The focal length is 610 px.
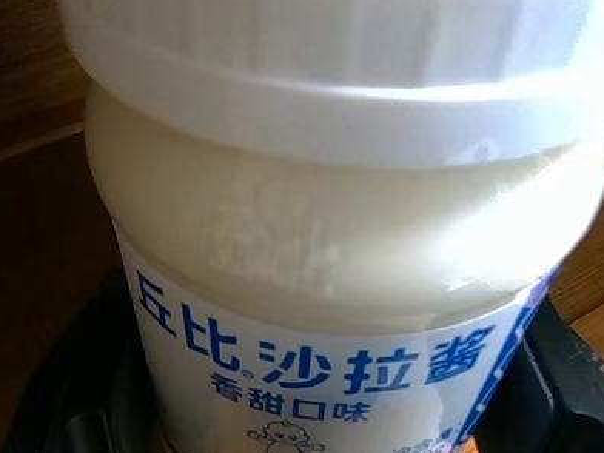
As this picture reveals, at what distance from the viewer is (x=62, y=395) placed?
0.07 metres

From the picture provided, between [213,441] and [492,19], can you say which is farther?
[213,441]

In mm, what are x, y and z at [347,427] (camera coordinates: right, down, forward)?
(5, 23, 69)

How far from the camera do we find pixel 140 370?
3.26 inches

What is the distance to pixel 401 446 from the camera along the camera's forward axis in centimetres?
7.4

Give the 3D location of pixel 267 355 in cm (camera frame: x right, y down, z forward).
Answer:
(-0.4, 1.3, 6.1)

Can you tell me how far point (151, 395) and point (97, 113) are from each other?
4.4 cm

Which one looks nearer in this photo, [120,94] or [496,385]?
[120,94]

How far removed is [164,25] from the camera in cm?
5.1

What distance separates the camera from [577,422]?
7.0 centimetres

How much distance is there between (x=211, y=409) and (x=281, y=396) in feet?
0.04

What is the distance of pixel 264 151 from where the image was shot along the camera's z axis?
0.174ft

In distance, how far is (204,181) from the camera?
0.180 ft

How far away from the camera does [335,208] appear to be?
54 millimetres

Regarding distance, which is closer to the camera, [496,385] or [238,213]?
[238,213]

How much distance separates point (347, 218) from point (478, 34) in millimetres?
18

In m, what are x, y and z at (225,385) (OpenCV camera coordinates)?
(-0.009, 0.018, 0.067)

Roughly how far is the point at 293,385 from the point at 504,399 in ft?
0.11

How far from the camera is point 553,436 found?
72 mm

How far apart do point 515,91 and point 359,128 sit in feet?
0.04
